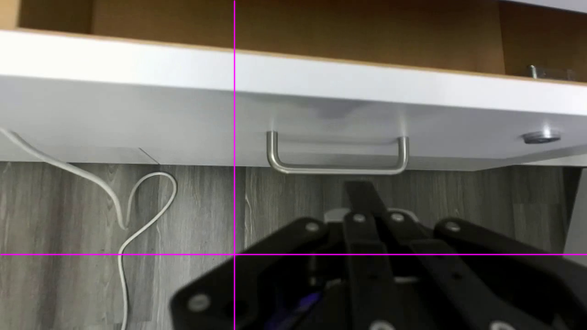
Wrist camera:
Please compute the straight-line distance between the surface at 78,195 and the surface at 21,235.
Around 14.8cm.
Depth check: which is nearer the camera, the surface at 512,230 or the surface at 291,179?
The surface at 291,179.
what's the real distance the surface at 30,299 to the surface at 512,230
Around 137.4cm.
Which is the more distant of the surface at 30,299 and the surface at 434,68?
The surface at 30,299.
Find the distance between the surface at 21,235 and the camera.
Around 80.2cm.
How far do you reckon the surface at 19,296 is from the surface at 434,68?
Around 98.9cm.
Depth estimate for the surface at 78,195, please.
Around 84.1cm.
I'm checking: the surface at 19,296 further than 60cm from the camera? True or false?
True.
